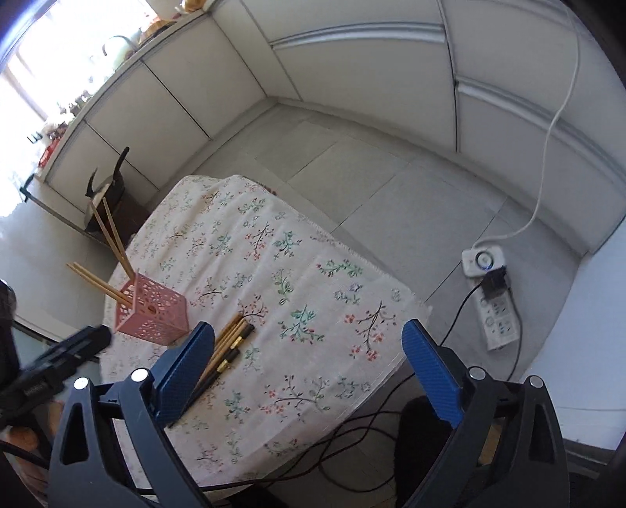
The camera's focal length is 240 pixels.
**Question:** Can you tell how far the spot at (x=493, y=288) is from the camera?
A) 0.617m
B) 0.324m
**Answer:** B

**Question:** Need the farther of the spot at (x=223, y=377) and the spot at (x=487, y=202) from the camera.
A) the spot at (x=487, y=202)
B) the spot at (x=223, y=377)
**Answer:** A

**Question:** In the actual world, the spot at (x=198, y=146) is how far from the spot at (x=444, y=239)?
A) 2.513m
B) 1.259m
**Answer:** B

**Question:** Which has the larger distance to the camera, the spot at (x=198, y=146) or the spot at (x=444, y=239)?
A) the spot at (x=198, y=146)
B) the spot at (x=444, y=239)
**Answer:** A

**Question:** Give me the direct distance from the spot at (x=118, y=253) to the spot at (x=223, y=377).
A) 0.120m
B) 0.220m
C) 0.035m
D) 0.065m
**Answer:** B

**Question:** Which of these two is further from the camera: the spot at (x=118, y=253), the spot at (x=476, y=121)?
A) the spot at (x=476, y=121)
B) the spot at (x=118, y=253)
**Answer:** A

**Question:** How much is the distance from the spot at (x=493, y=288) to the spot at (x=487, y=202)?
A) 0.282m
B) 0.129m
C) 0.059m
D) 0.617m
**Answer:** A

